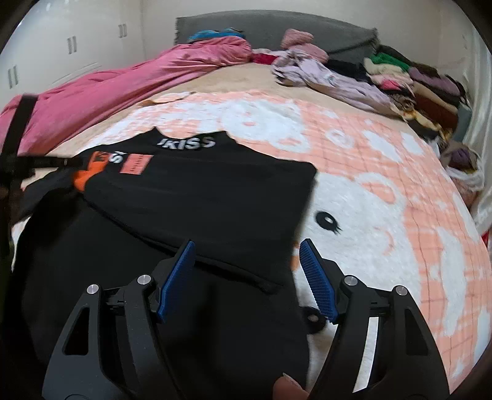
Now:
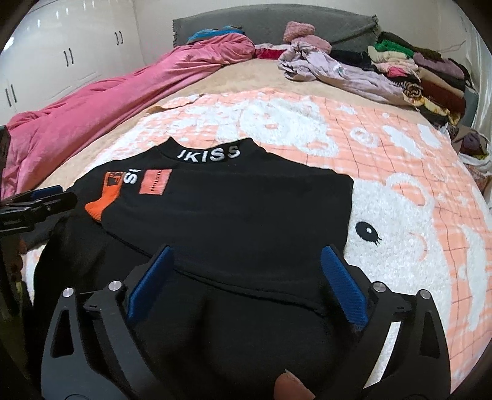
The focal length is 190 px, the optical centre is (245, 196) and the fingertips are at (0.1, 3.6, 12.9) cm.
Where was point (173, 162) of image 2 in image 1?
[154, 148]
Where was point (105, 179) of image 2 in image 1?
[93, 156]
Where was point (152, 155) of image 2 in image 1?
[137, 141]
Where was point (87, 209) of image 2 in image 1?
[73, 180]
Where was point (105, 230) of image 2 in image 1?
[86, 200]
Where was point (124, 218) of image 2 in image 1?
[104, 190]
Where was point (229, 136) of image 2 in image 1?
[208, 129]
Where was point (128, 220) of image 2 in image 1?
[107, 192]
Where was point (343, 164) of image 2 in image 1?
[312, 160]
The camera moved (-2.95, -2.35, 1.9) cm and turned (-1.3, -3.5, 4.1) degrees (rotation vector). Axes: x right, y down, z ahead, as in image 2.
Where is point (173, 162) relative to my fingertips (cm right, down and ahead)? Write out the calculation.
Same point in image 1: (154, 148)
Lens distortion: too large to triangulate
Estimated depth ≈ 26.5 cm
Right of the camera ≈ -10.7 cm
Down from the camera ≈ -5.0 cm
Offset = (right, down, depth) − fingertips = (-10.7, -5.0, 26.5) − (0.1, 3.6, 12.9) = (-10.8, -8.6, 13.6) cm
Would the fingertips close on that exact spot? no
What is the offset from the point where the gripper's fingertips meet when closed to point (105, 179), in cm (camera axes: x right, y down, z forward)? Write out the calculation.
Same point in image 1: (93, 156)
Lens distortion: too large to triangulate
Estimated depth ≈ 24.8 cm
Right of the camera ≈ -22.8 cm
Down from the camera ≈ -2.8 cm
Offset = (right, down, depth) − fingertips = (-22.8, -2.8, 24.8) − (0.1, 3.6, 12.9) = (-22.9, -6.4, 11.9) cm
Would the fingertips close on that exact spot? no
